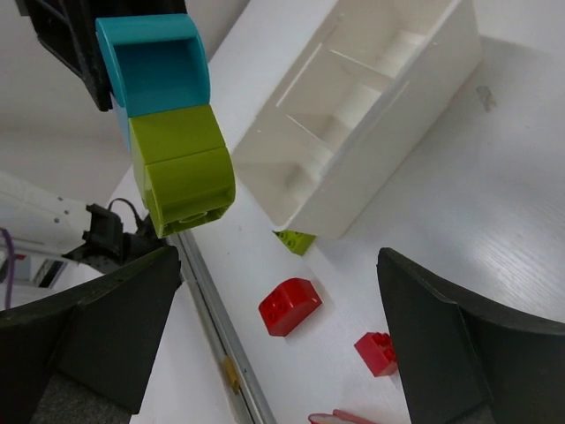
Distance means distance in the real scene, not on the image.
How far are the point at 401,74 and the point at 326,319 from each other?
0.810ft

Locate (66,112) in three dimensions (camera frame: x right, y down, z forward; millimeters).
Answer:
(-438, -190, 671)

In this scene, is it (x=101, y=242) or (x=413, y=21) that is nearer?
(x=413, y=21)

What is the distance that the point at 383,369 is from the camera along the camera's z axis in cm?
28.2

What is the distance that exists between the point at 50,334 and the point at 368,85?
0.41 metres

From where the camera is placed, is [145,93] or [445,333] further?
[145,93]

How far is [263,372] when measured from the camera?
15.65 inches

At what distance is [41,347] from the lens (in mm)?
68

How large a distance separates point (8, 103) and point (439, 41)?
2.348ft

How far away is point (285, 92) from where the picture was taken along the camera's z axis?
0.39 meters

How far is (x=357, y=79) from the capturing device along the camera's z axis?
421mm

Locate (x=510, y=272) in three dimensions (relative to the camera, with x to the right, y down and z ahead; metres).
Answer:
(0.174, 0.050, 0.271)

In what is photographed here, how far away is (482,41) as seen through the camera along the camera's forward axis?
344 millimetres

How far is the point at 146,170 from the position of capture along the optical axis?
125 mm

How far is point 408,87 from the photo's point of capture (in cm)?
29.4

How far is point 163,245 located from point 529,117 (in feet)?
1.77

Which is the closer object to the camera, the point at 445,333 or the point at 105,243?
the point at 445,333

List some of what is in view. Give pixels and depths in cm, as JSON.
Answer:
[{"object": "cyan brick", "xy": [154, 62], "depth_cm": 12.5}, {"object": "yellow-green brick", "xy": [181, 168], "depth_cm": 12.9}]
